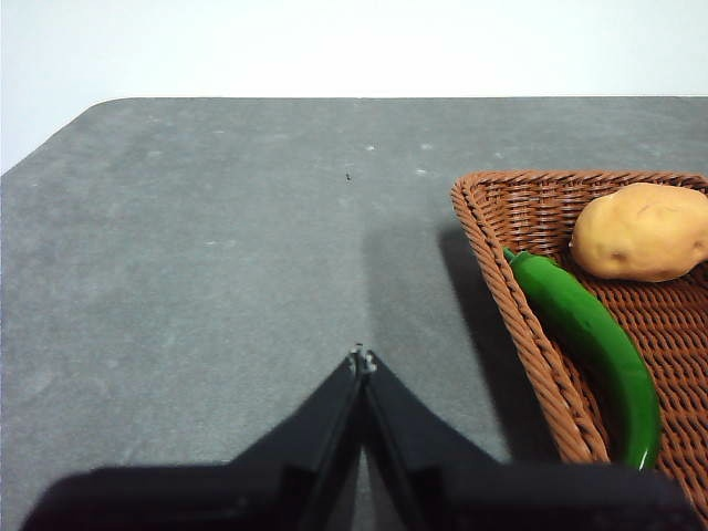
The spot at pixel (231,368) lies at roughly 28.5 cm from the camera.
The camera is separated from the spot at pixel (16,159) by 72.1 cm.
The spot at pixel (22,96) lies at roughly 67.6 cm from the camera.
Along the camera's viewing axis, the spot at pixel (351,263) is 37.4 cm out.
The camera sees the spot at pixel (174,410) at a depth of 26.0 cm.
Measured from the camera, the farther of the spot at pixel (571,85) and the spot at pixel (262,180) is the spot at pixel (571,85).
